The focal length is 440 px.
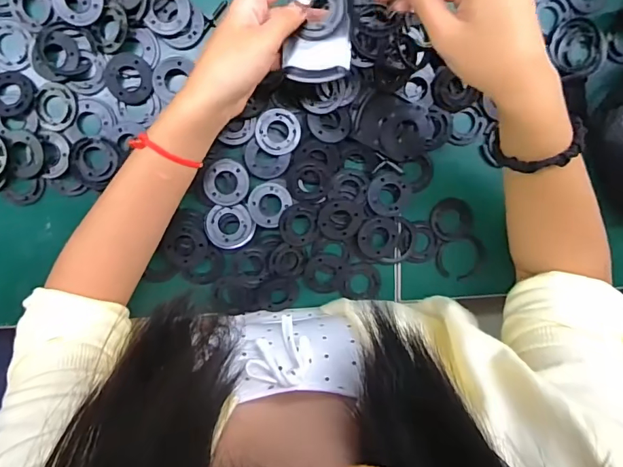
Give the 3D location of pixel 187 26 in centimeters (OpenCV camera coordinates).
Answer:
(-11.8, -19.6, 41.0)

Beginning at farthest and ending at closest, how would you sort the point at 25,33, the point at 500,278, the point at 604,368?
1. the point at 500,278
2. the point at 25,33
3. the point at 604,368

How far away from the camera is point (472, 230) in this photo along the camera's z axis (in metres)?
0.487

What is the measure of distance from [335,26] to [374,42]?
0.069 metres

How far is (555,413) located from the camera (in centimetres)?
28.4

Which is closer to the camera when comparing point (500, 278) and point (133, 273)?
point (133, 273)

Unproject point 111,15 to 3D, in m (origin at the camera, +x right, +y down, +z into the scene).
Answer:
(-0.185, -0.201, 0.394)

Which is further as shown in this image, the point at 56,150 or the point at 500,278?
the point at 500,278

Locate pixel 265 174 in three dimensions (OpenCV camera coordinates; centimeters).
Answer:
(-4.7, -5.9, 44.3)

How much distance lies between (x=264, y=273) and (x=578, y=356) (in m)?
0.268

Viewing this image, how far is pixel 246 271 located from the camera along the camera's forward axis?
0.450 meters

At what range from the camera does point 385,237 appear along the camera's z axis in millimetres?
466

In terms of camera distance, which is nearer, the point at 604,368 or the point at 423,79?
the point at 604,368

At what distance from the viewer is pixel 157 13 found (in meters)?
0.401

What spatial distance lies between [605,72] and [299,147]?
1.058 ft

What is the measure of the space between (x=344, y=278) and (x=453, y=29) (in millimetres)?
253

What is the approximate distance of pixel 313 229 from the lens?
450mm

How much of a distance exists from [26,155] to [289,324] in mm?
297

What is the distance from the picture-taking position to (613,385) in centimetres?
32.1

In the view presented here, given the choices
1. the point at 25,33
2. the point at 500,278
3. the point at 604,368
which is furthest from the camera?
the point at 500,278

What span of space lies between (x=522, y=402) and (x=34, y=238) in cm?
44.1

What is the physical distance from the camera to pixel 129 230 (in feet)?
1.190

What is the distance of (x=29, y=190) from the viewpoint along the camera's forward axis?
0.410 metres
